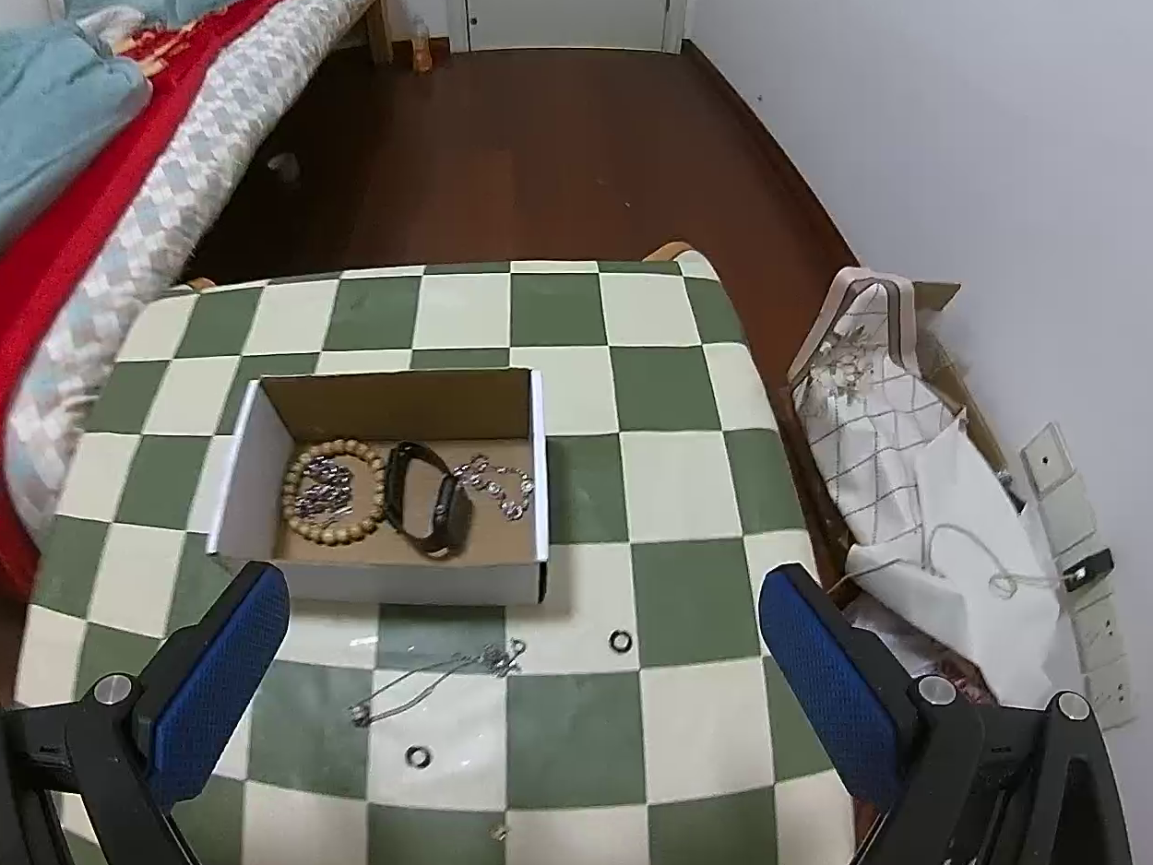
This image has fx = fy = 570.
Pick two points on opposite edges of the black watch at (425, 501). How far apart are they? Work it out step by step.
Physical span ≈ 7.0 cm
Edges: (386, 462), (464, 540)
Span in pixels = √((464 - 386)² + (540 - 462)²) = 110 px
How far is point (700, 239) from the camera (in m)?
1.221
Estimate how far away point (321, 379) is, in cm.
33.2
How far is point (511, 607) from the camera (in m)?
0.319
